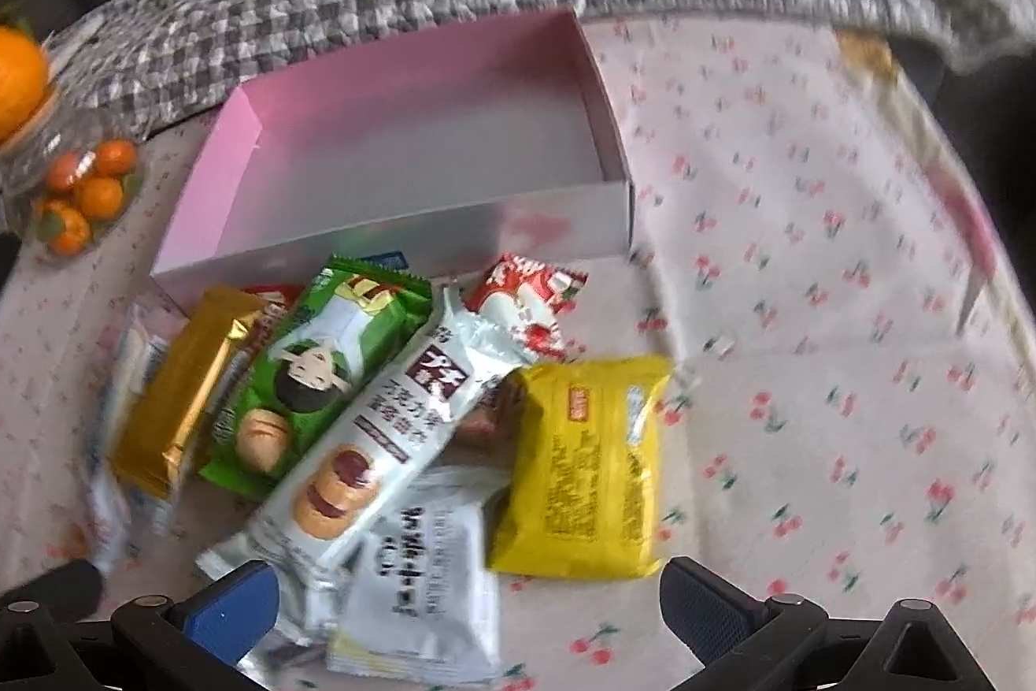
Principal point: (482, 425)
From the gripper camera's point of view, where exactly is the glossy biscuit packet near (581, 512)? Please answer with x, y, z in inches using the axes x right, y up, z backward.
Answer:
(1.5, -1.2, -7.9)
